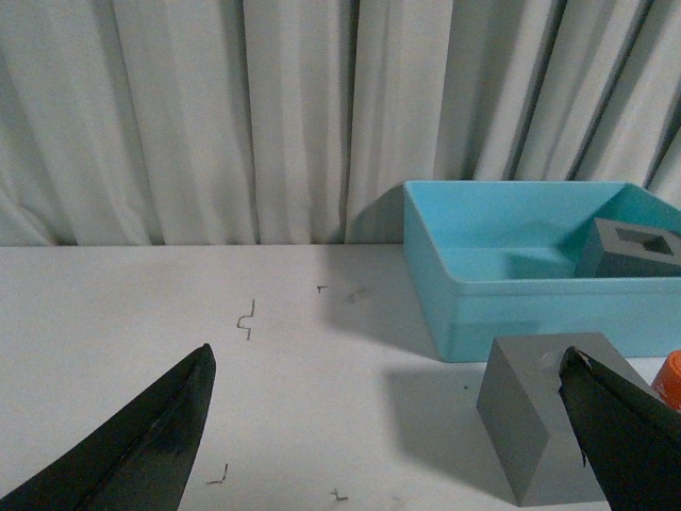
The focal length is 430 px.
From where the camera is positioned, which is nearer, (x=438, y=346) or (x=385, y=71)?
(x=438, y=346)

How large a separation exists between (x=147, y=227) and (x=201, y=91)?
0.707 feet

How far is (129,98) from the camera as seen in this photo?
1.616 ft

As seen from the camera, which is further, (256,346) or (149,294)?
(149,294)

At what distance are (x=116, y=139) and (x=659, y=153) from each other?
713mm

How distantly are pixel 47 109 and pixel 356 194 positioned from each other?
0.375 metres

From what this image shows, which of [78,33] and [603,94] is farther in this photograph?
[603,94]

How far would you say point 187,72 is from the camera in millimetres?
467

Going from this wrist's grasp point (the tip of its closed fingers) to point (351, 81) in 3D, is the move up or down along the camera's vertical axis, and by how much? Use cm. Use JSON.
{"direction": "up", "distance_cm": 23.0}

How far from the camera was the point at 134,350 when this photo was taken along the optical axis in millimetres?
429

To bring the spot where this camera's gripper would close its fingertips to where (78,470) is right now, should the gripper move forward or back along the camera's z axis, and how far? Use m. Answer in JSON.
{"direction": "back", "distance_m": 0.039}

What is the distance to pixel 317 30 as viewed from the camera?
0.453 metres

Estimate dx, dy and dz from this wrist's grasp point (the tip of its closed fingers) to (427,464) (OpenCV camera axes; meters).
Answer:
(0.058, 0.135, 0.223)

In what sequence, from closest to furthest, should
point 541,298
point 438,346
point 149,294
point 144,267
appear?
point 541,298, point 438,346, point 149,294, point 144,267

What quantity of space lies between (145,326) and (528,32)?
53.0 centimetres

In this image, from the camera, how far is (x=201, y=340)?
1.455 feet

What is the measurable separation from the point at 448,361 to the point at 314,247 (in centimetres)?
26.9

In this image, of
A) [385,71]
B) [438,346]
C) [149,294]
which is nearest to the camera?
[438,346]

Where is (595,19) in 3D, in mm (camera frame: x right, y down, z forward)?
(278, -263, 458)

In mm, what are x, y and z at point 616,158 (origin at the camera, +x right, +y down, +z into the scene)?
(367, -138, 559)

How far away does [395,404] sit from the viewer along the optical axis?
375 mm

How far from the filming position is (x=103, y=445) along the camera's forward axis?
0.067 meters

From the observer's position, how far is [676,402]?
0.991 ft

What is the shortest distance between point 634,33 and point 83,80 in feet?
2.051

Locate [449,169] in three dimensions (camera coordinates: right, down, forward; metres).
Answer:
(0.147, -0.123, 0.569)

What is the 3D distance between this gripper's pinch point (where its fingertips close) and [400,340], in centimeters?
35.6

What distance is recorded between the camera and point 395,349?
0.435m
